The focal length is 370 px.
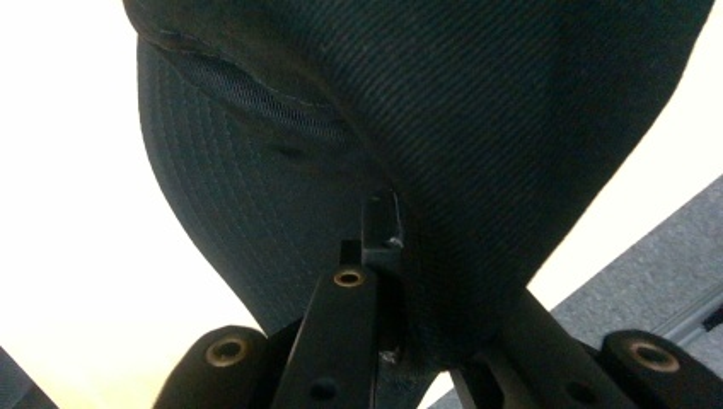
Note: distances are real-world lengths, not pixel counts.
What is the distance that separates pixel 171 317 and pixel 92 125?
0.148 m

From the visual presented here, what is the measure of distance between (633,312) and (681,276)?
0.170m

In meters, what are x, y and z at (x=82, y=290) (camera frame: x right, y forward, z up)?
(-0.200, 0.264, -0.062)

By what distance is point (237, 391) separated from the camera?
52 millimetres

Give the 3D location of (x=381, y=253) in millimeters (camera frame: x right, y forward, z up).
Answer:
(5, 83, -11)

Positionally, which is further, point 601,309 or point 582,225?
point 601,309

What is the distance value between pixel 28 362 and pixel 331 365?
1.071 ft

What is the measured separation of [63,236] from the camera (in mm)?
261

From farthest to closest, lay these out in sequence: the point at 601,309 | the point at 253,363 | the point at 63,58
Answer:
the point at 601,309 → the point at 63,58 → the point at 253,363

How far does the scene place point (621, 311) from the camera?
1.032 m

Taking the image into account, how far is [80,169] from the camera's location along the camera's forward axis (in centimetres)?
25.9

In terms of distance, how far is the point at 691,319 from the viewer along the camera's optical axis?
3.446 feet

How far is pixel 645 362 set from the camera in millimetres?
56

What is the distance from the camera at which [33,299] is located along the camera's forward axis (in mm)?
262

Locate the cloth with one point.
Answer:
[444,128]

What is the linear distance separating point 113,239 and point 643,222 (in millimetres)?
413

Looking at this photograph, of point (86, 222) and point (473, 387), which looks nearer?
point (473, 387)

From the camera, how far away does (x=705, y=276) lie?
104.5 cm
